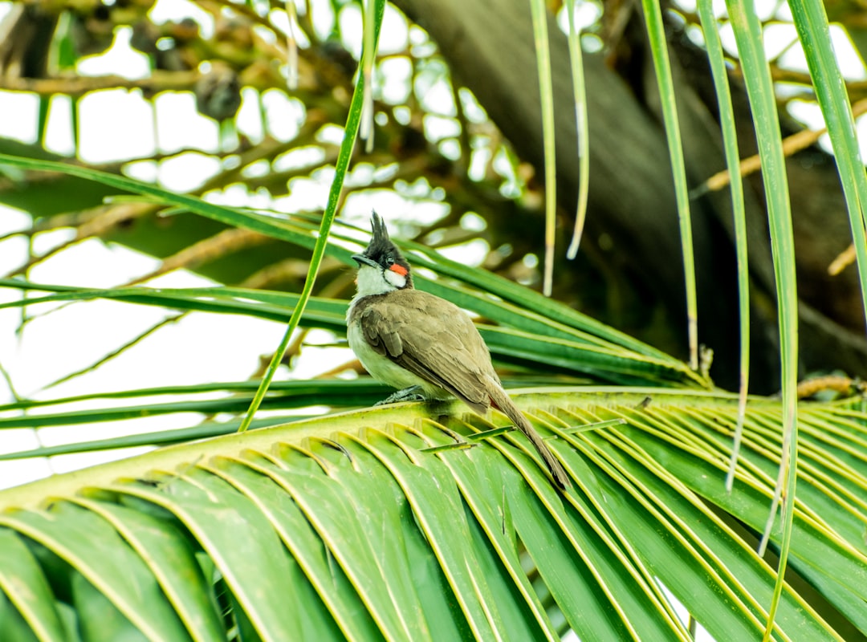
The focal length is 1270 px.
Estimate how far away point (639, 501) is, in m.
0.528
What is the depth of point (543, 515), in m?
0.513
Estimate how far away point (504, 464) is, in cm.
53.2
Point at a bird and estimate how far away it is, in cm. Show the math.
Position in the image: (426, 344)
Endpoints: (354, 256), (567, 487)
Size in the image = √((567 - 354)² + (487 - 256)²) = 314 px
Actual size ≈ 17.8 cm
Depth = focal length × actual size / size in the image = 1270 × 17.8 / 314 = 72.0 cm
